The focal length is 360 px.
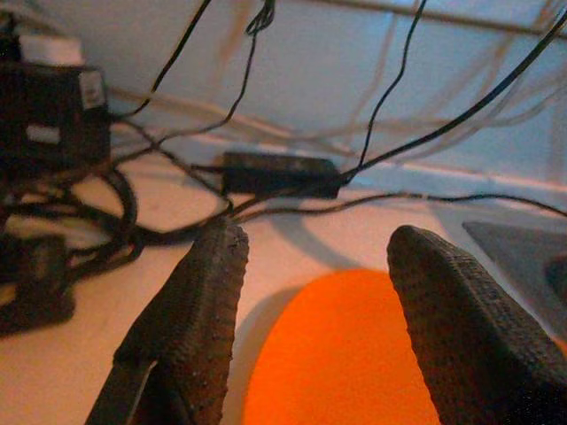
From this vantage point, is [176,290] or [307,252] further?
[307,252]

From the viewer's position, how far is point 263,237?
0.32 m

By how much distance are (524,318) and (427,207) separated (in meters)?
0.39

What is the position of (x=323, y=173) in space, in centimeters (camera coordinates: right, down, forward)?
(4.2, -4.7, 39.1)

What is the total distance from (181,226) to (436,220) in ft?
0.90

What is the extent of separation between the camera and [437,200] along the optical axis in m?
0.45

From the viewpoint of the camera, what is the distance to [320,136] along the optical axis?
0.42 metres

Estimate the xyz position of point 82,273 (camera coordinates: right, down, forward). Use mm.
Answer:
(-137, 38, 245)

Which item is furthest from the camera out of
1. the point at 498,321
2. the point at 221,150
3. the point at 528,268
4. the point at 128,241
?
the point at 221,150

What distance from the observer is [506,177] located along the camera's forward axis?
0.45m

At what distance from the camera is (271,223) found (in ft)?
1.14

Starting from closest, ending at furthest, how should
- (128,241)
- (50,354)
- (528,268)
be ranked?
(50,354) < (128,241) < (528,268)

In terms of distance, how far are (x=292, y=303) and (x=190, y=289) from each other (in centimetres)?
16.7

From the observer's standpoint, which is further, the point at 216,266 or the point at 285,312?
the point at 285,312

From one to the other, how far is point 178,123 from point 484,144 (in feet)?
1.20

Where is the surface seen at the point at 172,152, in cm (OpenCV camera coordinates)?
(-13.3, -7.6, 42.7)

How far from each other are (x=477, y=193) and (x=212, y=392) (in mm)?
462

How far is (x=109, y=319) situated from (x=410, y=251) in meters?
0.20

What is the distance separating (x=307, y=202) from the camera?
395 millimetres

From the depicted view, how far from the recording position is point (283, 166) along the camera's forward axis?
15.27 inches

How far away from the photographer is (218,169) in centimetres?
39.4

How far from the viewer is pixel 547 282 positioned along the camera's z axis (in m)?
0.34
